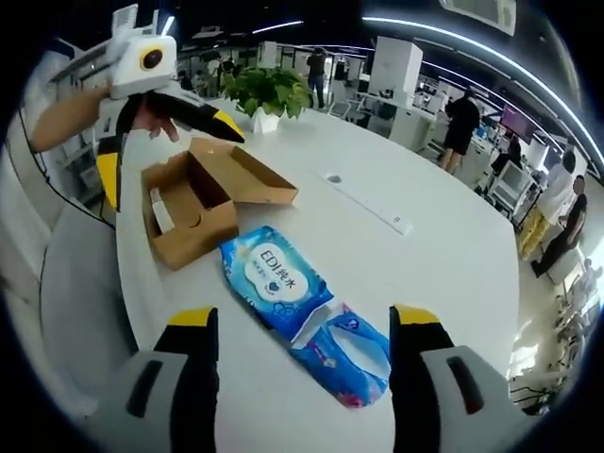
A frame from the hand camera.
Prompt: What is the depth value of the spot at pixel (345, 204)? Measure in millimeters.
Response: Approximately 482 millimeters.

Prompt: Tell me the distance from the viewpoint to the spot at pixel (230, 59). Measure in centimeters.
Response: Approximately 414.4 centimeters.

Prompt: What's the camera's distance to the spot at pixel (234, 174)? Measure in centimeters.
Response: Approximately 48.7 centimeters.

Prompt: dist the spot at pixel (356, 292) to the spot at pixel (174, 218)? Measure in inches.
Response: Approximately 16.5 inches.

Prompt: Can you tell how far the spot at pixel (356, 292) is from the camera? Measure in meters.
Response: Approximately 0.316 meters.

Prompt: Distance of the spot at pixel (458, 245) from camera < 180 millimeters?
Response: No.

